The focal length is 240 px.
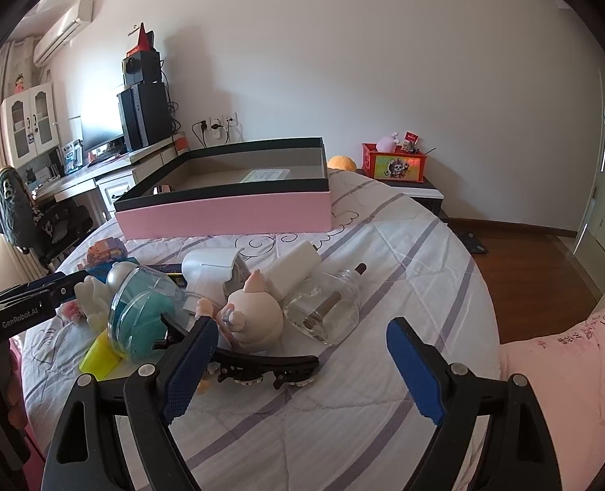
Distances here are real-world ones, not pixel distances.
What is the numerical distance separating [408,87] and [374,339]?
150.0cm

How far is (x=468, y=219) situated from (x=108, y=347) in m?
2.026

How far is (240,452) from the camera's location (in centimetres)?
8.9

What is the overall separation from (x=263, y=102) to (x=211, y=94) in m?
0.331

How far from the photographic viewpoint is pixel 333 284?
0.178 meters

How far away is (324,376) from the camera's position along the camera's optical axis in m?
0.128

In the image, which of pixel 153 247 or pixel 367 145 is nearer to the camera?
pixel 153 247

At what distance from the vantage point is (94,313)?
0.130 metres

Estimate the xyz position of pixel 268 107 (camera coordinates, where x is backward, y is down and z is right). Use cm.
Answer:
(-124.0, -79.7, -19.5)

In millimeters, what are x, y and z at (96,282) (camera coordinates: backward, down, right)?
(-142, 27, -166)

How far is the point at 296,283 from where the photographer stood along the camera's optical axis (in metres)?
0.168

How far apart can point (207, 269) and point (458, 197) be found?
1.800m

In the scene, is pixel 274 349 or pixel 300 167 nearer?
pixel 274 349

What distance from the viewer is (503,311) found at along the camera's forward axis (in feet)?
3.032

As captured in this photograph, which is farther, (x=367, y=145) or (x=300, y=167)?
(x=367, y=145)

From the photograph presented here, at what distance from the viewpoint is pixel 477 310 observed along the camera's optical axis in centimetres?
15.4

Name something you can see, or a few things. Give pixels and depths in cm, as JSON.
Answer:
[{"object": "black hair clip", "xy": [265, 365], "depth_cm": 11.7}]

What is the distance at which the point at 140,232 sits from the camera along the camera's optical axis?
0.889ft
